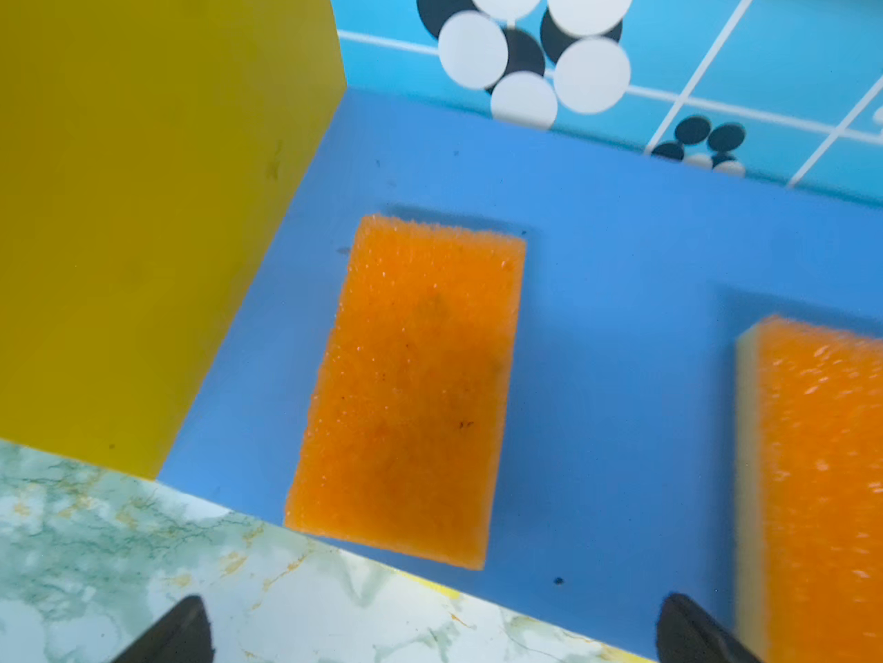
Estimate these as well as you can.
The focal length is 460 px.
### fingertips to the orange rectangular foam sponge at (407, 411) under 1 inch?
no

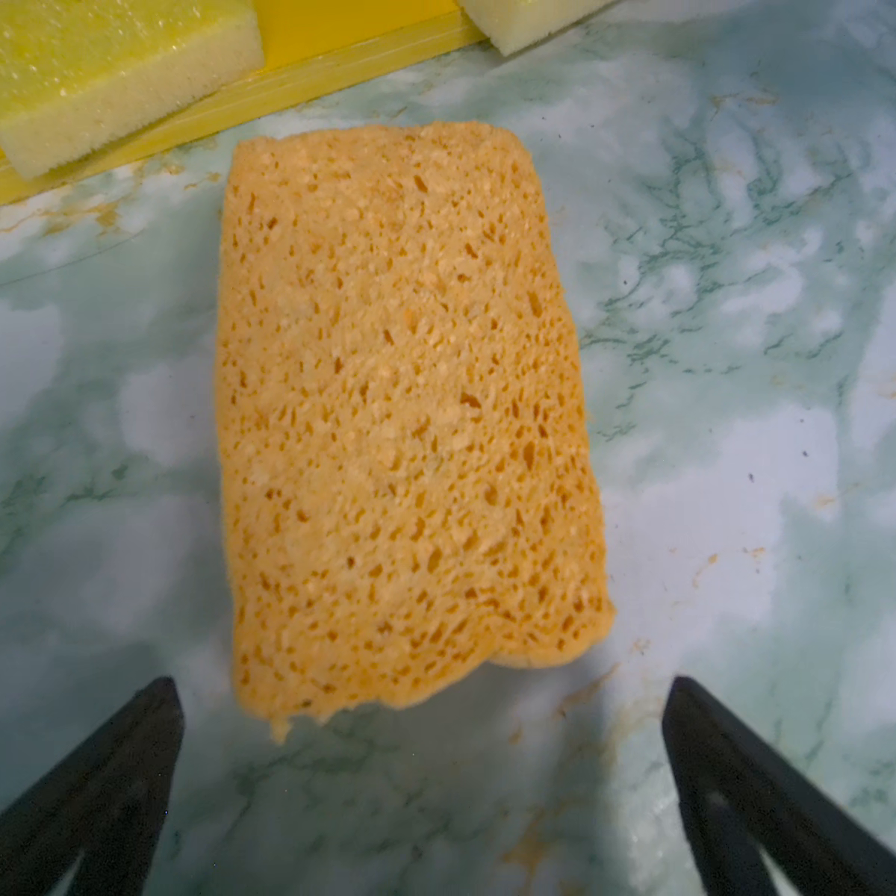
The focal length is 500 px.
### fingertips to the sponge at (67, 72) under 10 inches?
yes

